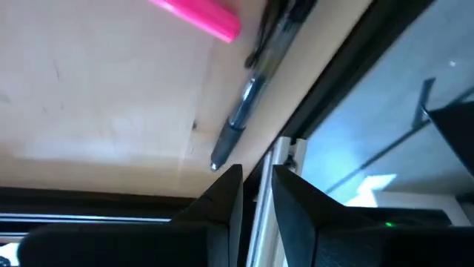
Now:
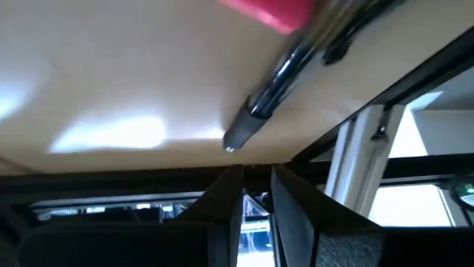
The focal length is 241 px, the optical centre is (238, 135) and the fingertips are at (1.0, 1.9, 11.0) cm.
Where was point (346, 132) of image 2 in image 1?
[268, 165]
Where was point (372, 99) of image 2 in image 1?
[280, 131]
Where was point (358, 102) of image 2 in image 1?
[273, 133]
